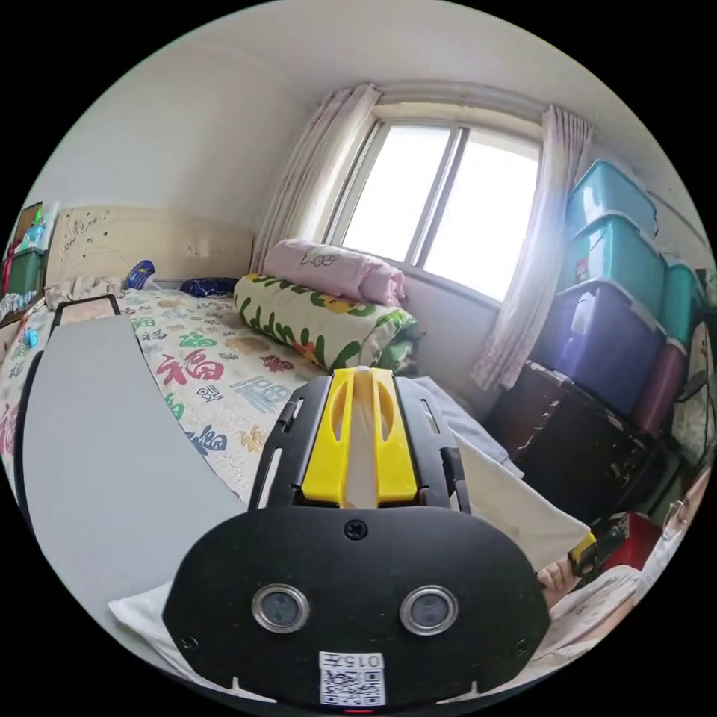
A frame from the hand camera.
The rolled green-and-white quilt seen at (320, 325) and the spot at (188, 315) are 1.19 meters apart.
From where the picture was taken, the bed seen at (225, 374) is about 0.89 meters away.
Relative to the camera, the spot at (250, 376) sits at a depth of 0.96 meters.
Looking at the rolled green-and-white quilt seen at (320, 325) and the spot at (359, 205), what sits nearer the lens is the rolled green-and-white quilt seen at (320, 325).
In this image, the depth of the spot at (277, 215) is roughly 2.23 meters.
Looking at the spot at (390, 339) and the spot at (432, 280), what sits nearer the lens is the spot at (390, 339).
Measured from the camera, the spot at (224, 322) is 1.49 meters away.
